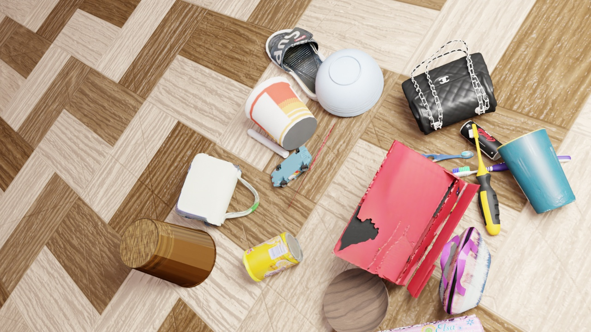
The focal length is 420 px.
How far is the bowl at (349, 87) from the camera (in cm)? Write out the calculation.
Edge pixels: (315, 82), (384, 82)
Actual size ≈ 14.5 cm
Size in the image = 384 − 315 = 69 px
Depth = focal length × actual size / size in the image = 420 × 14.5 / 69 = 88.3 cm
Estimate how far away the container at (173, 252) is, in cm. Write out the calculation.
Edge pixels: (122, 235), (214, 266)
Actual size ≈ 20.4 cm
Size in the image = √((214 − 122)² + (266 − 235)²) = 97 px
Depth = focal length × actual size / size in the image = 420 × 20.4 / 97 = 88.3 cm
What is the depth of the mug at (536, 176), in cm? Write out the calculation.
Edge pixels: (520, 136), (552, 210)
Actual size ≈ 12.9 cm
Size in the image = √((552 − 520)² + (210 − 136)²) = 81 px
Depth = focal length × actual size / size in the image = 420 × 12.9 / 81 = 66.9 cm
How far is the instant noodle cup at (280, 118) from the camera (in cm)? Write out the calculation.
Edge pixels: (254, 87), (307, 140)
Actual size ≈ 16.5 cm
Size in the image = √((307 − 254)² + (140 − 87)²) = 75 px
Depth = focal length × actual size / size in the image = 420 × 16.5 / 75 = 92.4 cm
